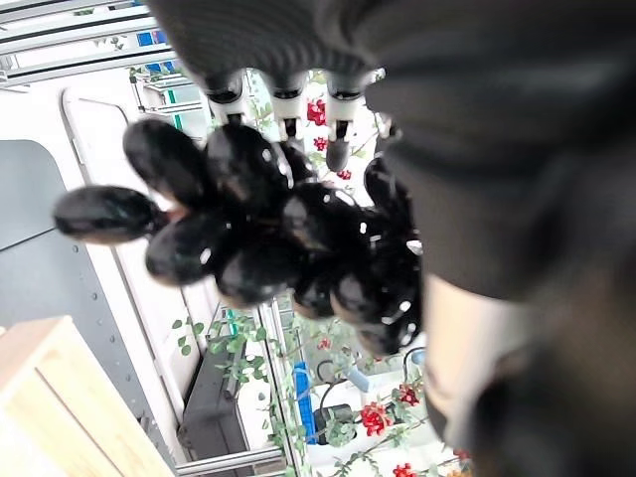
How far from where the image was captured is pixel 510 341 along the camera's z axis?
0.214ft

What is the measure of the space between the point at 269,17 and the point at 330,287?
7.7cm

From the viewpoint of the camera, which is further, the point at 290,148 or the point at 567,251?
the point at 290,148

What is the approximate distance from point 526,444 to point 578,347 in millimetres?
28

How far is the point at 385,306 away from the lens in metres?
0.101

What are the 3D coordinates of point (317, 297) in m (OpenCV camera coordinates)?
(-0.002, 0.016, 0.112)

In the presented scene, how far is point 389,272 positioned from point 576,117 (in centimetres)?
6.6

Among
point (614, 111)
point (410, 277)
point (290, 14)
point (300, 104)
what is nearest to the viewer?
point (614, 111)

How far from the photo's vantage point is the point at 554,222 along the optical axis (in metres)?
0.052

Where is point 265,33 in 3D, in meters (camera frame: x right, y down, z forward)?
(-0.013, -0.050, 0.069)

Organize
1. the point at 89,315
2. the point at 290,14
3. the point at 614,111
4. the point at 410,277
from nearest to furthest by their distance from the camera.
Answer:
the point at 614,111 < the point at 290,14 < the point at 410,277 < the point at 89,315

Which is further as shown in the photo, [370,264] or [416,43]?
[370,264]

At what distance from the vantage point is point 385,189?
11.9 cm

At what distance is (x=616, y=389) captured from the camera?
0.167 feet

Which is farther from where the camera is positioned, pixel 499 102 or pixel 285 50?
pixel 285 50

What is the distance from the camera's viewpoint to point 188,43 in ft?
0.249

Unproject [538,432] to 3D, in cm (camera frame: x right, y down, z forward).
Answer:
(4.6, 3.8, 6.5)

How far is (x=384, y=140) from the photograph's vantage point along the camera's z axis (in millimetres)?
142

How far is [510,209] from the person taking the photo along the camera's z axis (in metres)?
0.054

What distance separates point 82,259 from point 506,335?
25.58 inches

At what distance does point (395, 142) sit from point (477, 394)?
0.063m

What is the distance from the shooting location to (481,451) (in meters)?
0.076

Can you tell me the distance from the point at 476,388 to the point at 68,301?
23.36 inches
